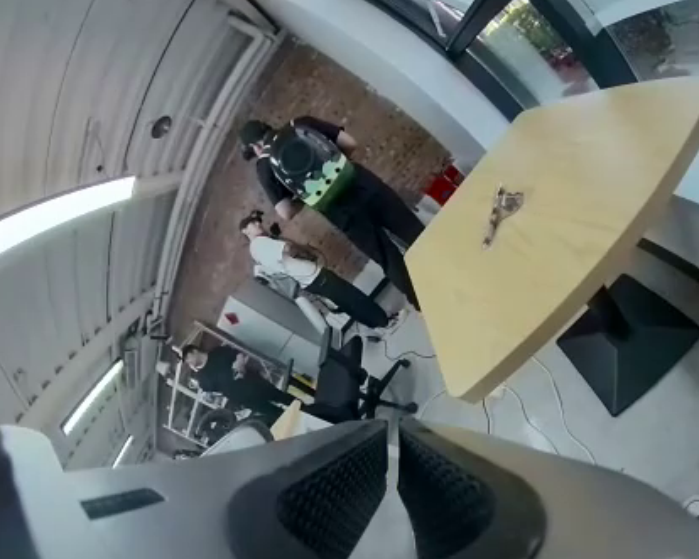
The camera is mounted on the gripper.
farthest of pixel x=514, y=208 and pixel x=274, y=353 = pixel x=274, y=353
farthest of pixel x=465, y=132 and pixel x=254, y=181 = pixel x=254, y=181
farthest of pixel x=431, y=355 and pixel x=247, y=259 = pixel x=247, y=259
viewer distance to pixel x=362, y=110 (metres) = 2.4
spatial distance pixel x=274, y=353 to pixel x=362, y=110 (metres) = 3.0
